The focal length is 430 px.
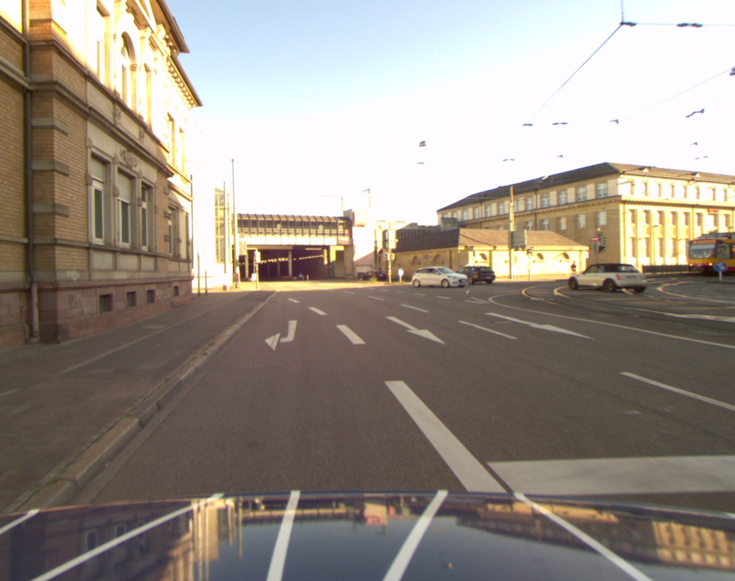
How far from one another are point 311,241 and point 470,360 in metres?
60.8

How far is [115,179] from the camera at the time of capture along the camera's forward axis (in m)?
10.4

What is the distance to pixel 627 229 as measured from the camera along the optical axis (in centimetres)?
6291

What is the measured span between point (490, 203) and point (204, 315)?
7382cm

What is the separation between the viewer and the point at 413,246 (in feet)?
188

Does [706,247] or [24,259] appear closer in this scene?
[24,259]

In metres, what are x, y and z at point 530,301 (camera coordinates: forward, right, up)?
(18.83, 6.29, -0.40)

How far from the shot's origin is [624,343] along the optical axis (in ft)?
31.2

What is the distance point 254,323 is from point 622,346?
30.7 feet

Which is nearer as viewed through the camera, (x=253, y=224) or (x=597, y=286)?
(x=597, y=286)

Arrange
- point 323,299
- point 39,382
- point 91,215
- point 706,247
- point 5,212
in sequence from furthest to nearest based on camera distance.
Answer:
1. point 706,247
2. point 323,299
3. point 91,215
4. point 5,212
5. point 39,382

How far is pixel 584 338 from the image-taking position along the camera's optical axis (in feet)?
33.5

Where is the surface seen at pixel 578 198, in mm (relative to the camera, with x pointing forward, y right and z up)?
(67731, 29203, 13367)

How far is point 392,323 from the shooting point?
42.4 feet

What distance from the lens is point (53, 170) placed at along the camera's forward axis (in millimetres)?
7522

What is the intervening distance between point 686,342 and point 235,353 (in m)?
8.77

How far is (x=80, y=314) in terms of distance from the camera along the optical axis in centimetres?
859

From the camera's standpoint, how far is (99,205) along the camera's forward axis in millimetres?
10028

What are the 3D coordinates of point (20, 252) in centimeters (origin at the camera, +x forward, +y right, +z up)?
(733, -666, 72)

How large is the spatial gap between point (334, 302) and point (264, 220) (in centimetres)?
4887

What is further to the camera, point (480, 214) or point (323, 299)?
point (480, 214)

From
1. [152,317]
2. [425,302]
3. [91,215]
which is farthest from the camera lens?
[425,302]

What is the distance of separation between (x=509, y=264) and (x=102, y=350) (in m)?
50.2
